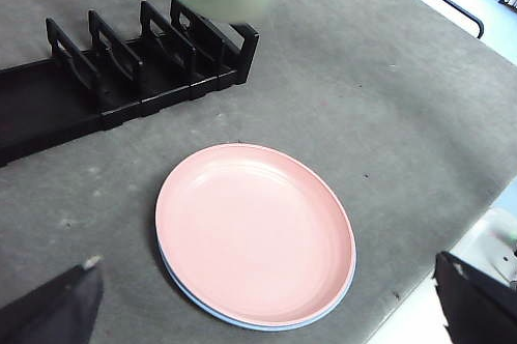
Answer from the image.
The side offset from the fingertips to the pink plate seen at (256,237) works out to 1.5 cm left.
Seen from the camera, the pink plate lies at a depth of 48.1 cm.
